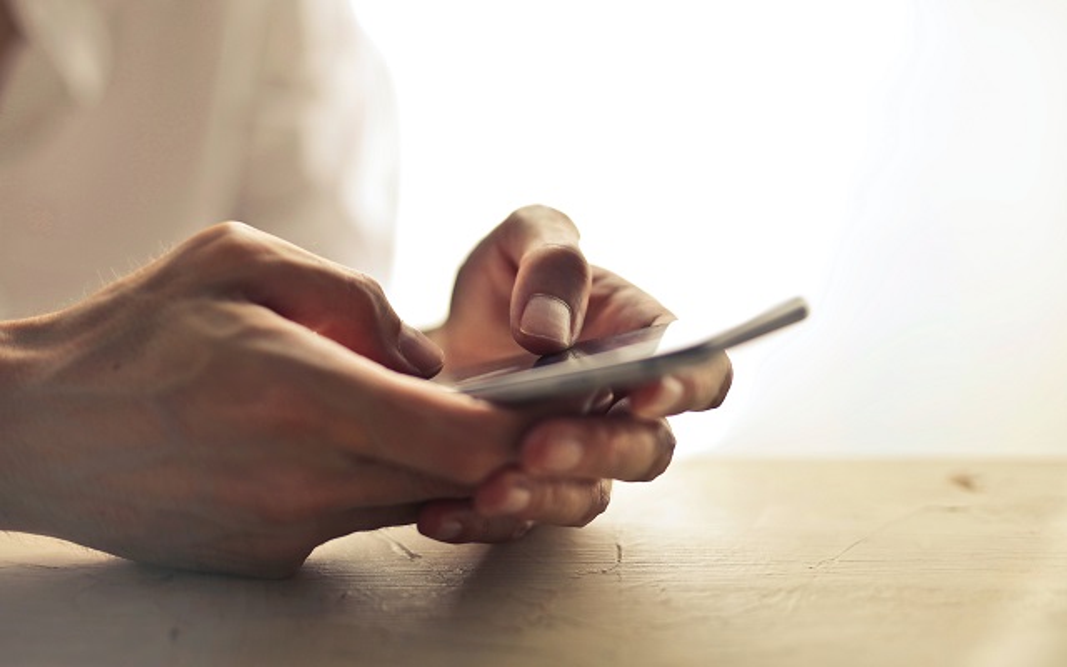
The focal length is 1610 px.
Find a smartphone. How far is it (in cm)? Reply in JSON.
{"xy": [614, 361], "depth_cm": 43.5}
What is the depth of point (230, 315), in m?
0.466
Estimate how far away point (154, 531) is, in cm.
48.9
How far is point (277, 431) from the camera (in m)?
0.455
